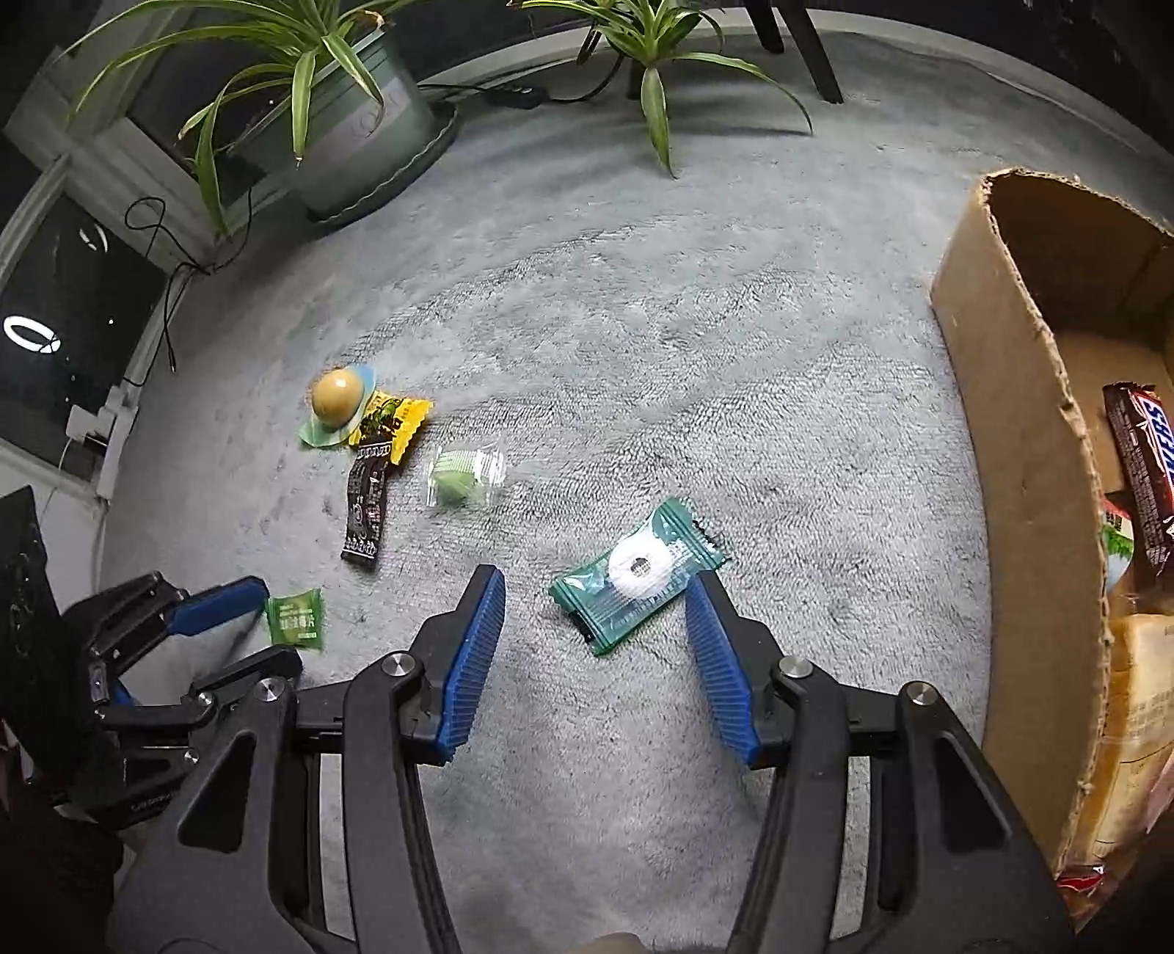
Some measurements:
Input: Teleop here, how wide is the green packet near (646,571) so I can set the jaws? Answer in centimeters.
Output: I'd estimate 2.3 centimeters.
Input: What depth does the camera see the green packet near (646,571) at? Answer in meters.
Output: That's 0.130 meters.
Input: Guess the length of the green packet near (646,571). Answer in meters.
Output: It measures roughly 0.047 meters.
